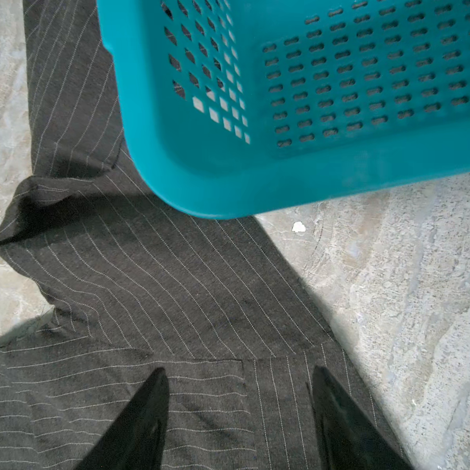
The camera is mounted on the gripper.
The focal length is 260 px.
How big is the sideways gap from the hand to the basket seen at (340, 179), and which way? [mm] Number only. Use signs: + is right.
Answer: +32
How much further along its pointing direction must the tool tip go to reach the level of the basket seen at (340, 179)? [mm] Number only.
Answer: 14
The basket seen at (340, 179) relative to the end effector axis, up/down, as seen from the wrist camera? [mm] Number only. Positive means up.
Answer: +65
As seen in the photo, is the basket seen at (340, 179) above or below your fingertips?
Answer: above
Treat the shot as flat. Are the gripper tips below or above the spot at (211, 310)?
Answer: below
